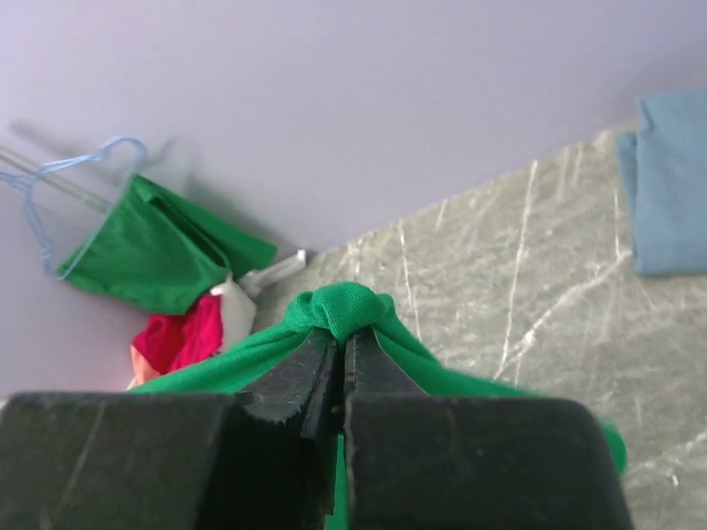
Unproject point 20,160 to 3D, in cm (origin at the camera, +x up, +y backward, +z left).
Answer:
(16.8, -70.4, 56.0)

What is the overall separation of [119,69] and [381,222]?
45.7 centimetres

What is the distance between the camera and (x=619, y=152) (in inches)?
20.53

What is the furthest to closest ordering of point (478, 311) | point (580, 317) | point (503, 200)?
point (503, 200), point (478, 311), point (580, 317)

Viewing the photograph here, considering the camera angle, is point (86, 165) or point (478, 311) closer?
point (478, 311)

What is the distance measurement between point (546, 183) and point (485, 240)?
111 millimetres

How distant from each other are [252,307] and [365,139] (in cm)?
45.9

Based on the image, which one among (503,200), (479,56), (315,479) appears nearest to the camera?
(315,479)

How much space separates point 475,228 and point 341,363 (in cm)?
56.9

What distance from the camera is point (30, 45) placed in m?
0.573

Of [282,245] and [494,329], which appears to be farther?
[282,245]

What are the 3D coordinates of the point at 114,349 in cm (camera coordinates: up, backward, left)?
(-18.0, -89.8, 51.7)

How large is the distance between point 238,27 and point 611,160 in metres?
0.488

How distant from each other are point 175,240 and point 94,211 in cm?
17.2

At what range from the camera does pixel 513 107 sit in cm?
56.4

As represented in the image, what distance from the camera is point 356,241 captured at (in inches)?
32.28

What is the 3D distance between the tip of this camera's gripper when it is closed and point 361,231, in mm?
668

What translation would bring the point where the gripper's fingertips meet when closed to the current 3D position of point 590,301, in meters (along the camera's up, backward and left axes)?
(-0.024, -0.327, -0.257)

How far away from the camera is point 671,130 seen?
0.465m

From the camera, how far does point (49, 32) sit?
1.814ft

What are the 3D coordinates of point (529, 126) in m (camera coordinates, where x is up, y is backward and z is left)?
(0.185, -0.583, -0.226)

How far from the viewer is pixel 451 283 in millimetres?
620

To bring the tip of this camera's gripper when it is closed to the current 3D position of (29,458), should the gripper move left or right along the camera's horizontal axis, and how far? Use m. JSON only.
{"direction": "left", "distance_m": 0.019}

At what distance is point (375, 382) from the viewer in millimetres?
82

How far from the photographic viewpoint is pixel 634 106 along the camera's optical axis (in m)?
0.541

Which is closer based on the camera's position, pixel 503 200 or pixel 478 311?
pixel 478 311

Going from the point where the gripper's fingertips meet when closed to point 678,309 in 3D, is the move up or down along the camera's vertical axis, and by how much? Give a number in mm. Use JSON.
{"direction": "down", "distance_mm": 27}
